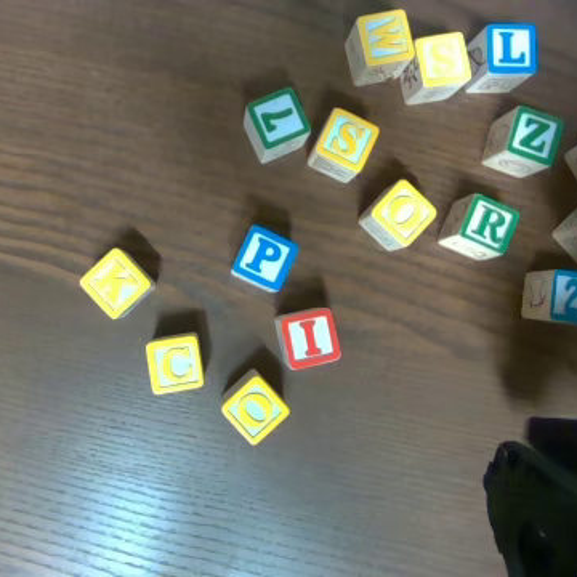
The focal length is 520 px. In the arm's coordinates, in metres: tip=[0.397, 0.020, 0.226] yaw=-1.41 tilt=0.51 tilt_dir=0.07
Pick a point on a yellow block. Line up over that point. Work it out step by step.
Yellow block: at (172, 353)
Going straight down, the gripper lands at: (209, 362)
Offset right in the image ≈ -0.022 m
Offset up in the image ≈ 0.007 m
Image right, in the arm's axes = (cos(yaw), sin(yaw)) = (cos(-1.41), sin(-1.41)) = (0.160, -0.987)
Image up, in the arm's axes = (-sin(yaw), cos(yaw)) = (0.987, 0.160)
Move = offset right × image right + offset up × image up = -0.022 × (0.160, -0.987) + 0.007 × (0.987, 0.160) = (0.003, 0.023) m
New position = tip + move = (0.397, 0.020) + (0.003, 0.023) = (0.400, 0.043) m
Distance to move = √(0.003² + 0.023²) = 0.023 m
Lined up before moving (within 0.02 m)? 0.023 ≥ 0.02, so no
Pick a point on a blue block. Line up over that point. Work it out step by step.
Blue block: at (268, 254)
Going straight down, the gripper lands at: (209, 362)
Offset right in the image ≈ 0.033 m
Offset up in the image ≈ 0.065 m
Image right, in the arm's axes = (cos(yaw), sin(yaw)) = (cos(-1.41), sin(-1.41)) = (0.160, -0.987)
Image up, in the arm's axes = (-sin(yaw), cos(yaw)) = (0.987, 0.160)
Move = offset right × image right + offset up × image up = 0.033 × (0.160, -0.987) + 0.065 × (0.987, 0.160) = (0.069, -0.022) m
New position = tip + move = (0.397, 0.020) + (0.069, -0.022) = (0.466, -0.002) m
Distance to move = √(0.069² + (-0.022)²) = 0.072 m
Lined up before moving (within 0.02 m)? 0.072 ≥ 0.02, so no
